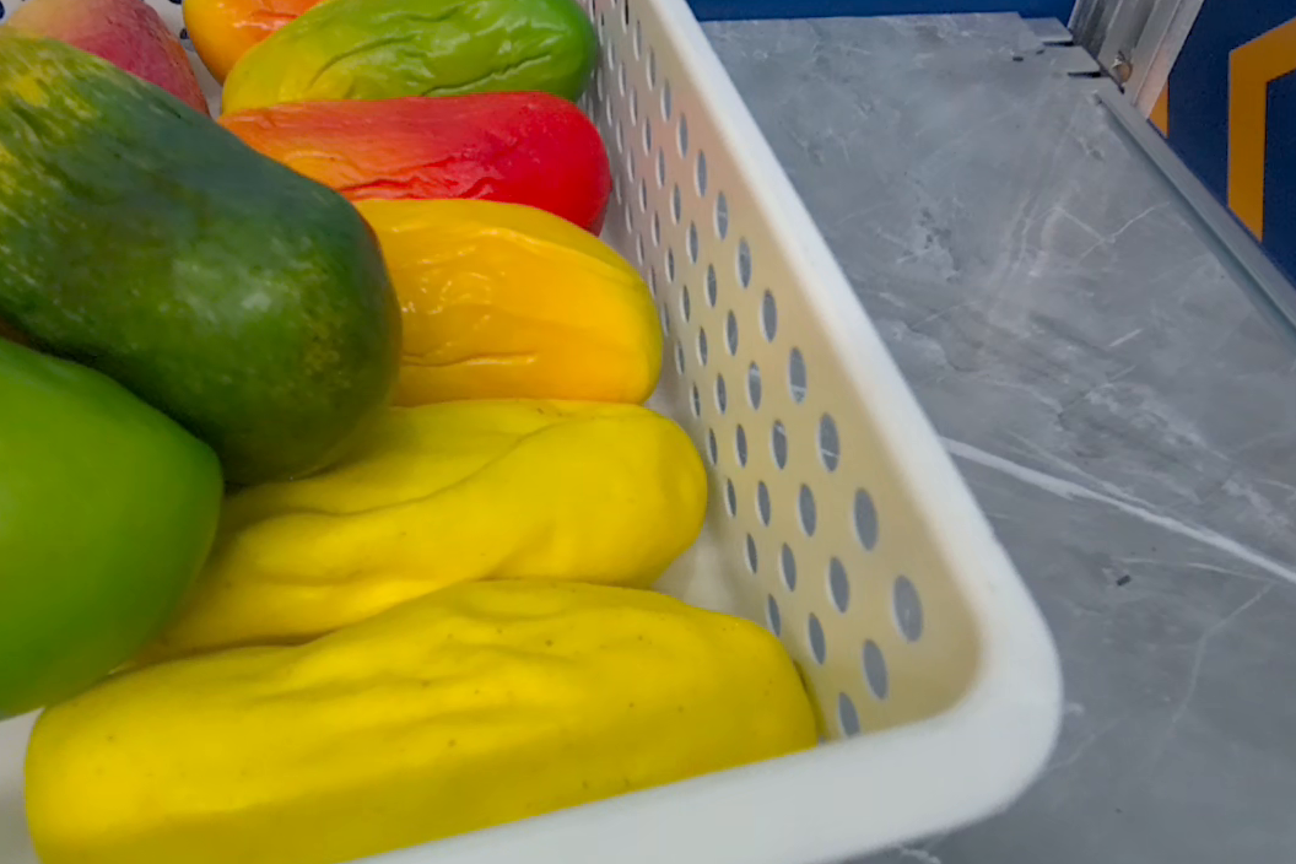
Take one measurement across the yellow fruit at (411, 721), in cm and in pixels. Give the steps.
True span ≈ 12.1 cm
Edges: (28, 815), (767, 634)
Span in pixels = √((767 − 28)² + (815 − 634)²) = 761 px
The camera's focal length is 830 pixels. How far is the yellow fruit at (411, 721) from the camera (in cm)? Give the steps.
Distance = focal length × true span ÷ span in pixels = 830 × 12.1 ÷ 761 = 13.2 cm
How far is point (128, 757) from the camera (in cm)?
12.7
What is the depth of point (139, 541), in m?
0.126
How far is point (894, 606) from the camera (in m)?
0.119
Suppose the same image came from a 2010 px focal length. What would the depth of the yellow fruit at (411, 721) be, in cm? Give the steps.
Distance = focal length × true span ÷ span in pixels = 2010 × 12.1 ÷ 761 = 32.0 cm
